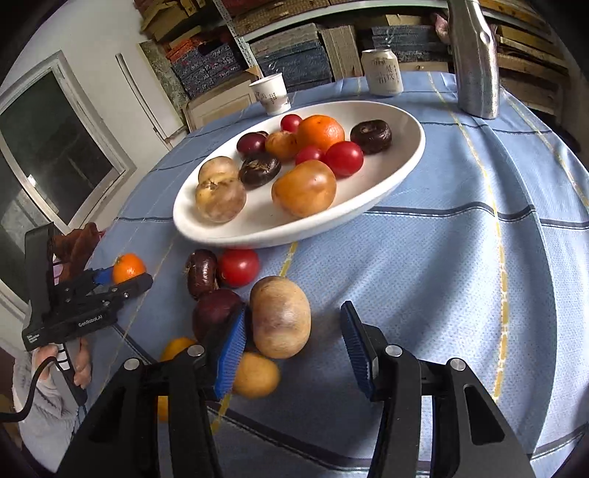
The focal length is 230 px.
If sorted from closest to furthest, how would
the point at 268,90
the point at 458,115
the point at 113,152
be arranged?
1. the point at 458,115
2. the point at 268,90
3. the point at 113,152

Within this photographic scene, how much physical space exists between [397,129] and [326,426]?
9.47 inches

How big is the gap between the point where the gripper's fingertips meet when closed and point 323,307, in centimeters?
1.6

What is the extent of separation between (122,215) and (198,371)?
51.3 centimetres

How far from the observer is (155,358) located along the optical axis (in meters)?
0.148

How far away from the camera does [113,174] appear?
1019mm

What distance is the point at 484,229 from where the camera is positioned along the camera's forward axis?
0.369 feet

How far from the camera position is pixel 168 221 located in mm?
280

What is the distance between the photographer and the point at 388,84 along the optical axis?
28.2 centimetres

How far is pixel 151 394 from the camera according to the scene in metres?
0.057

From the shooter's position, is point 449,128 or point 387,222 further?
point 449,128

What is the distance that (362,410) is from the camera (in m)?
0.088

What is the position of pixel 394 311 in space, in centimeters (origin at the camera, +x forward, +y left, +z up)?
(11.5, -5.5, -3.4)

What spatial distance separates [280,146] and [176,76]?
1719 mm

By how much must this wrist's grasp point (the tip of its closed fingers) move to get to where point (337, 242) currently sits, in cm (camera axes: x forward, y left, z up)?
(2.9, -2.8, 4.3)

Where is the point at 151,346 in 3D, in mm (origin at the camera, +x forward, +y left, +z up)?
(158, 129, -85)

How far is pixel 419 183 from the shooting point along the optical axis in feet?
0.536

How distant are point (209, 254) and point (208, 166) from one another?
4.11 inches

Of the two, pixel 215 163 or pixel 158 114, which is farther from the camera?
pixel 158 114

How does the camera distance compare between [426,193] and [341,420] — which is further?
[426,193]

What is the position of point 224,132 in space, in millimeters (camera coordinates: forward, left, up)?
(462, 167, 278)

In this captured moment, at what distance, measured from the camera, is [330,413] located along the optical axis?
92 mm

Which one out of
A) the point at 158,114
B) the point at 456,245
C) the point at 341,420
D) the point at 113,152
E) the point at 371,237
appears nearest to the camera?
the point at 341,420

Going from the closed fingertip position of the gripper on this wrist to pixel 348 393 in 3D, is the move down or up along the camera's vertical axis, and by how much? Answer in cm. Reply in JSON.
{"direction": "down", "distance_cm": 3.6}

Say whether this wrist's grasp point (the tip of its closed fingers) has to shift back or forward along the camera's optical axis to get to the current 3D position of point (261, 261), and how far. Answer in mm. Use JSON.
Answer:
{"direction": "forward", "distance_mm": 43}

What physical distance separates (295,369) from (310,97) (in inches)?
19.70

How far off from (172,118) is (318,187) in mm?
1669
